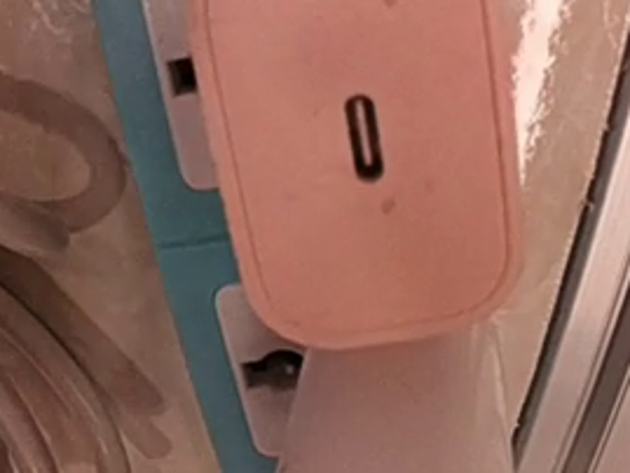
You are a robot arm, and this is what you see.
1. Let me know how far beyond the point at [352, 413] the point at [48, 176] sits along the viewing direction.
6.1 centimetres.
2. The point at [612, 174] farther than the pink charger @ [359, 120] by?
7.4 centimetres.
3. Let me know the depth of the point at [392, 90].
7.4 centimetres.
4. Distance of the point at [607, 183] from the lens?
14.9 centimetres.
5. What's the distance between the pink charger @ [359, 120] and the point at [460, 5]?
1.4 centimetres.
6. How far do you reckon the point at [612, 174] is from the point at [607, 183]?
0.2 centimetres.
